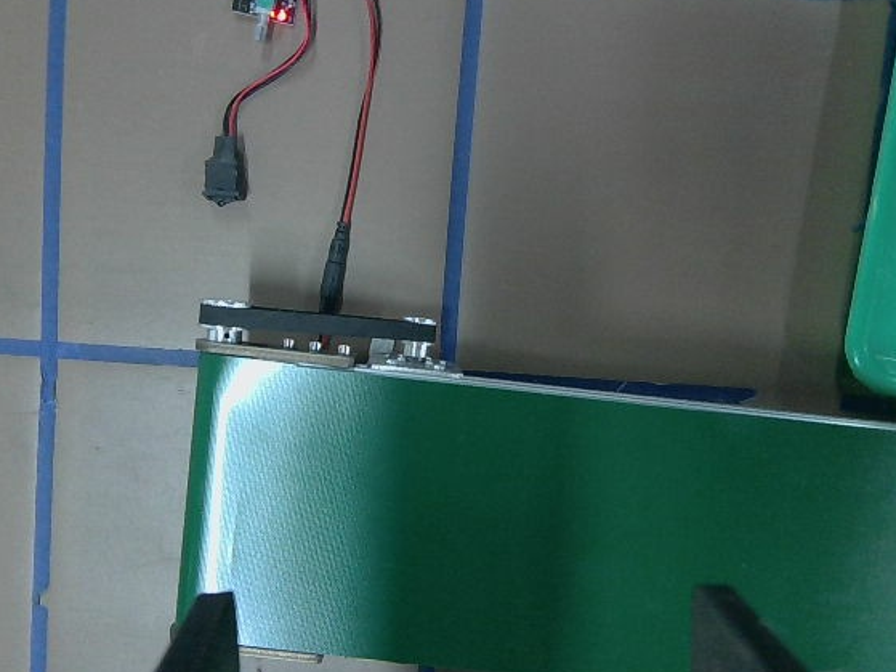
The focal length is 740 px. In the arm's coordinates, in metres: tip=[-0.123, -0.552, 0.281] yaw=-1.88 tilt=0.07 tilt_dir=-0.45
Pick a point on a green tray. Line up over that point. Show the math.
Green tray: at (879, 319)
Where the gripper would land: (424, 436)
Error right in the image ≈ 0.269 m
Error up in the image ≈ 0.051 m
Image right, in the arm's axes = (cos(yaw), sin(yaw)) = (cos(-1.88), sin(-1.88)) = (-0.304, -0.953)
Image up, in the arm's axes = (-sin(yaw), cos(yaw)) = (0.953, -0.304)
Move = error right × image right + error up × image up = 0.269 × (-0.304, -0.953) + 0.051 × (0.953, -0.304) = (-0.033, -0.272) m
Goal = tip + move = (-0.123, -0.552) + (-0.033, -0.272) = (-0.156, -0.824) m
Length of the move = √((-0.033)² + (-0.272)²) = 0.274 m
Already lined up (within 0.02 m)? 0.274 ≥ 0.02, so no
